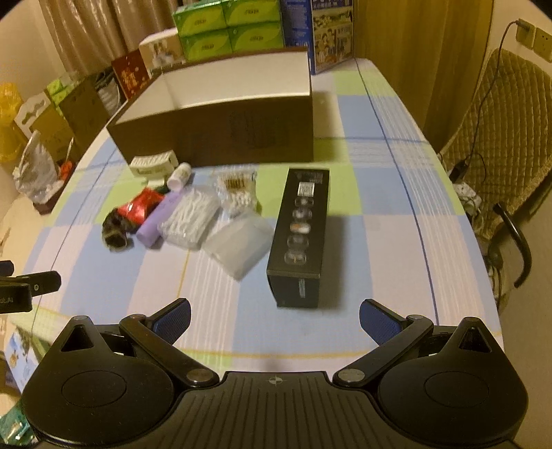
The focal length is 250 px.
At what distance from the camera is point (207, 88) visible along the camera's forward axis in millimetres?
513

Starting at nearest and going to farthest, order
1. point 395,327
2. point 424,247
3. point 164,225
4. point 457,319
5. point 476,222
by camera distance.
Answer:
1. point 395,327
2. point 457,319
3. point 424,247
4. point 164,225
5. point 476,222

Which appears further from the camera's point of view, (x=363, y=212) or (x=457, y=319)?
(x=363, y=212)

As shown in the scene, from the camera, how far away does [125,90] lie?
0.60m

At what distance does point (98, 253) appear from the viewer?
33.8cm

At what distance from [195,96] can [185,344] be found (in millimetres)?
542

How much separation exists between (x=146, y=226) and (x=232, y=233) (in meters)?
0.12

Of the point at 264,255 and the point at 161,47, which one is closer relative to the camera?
the point at 264,255

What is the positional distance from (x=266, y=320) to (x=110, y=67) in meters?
1.82

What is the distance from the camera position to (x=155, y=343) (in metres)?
0.07

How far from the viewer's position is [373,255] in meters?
0.29

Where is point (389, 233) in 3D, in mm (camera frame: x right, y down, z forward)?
(144, -7, 302)

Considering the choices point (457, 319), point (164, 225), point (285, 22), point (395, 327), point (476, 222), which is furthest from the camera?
point (476, 222)

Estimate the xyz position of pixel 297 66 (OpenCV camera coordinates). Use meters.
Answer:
(0.047, -0.360, 0.453)

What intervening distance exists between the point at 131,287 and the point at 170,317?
24.3 centimetres

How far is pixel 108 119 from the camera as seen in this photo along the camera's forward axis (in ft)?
4.09

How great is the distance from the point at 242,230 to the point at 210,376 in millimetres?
257

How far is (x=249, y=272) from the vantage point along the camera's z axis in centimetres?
29.4

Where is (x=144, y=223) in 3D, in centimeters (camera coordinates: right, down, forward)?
(-17.9, -2.0, 32.1)

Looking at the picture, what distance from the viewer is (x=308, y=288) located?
0.22 meters

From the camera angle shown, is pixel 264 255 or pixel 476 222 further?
pixel 476 222

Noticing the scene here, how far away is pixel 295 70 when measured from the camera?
46.0cm

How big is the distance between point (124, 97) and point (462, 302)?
2.05 m
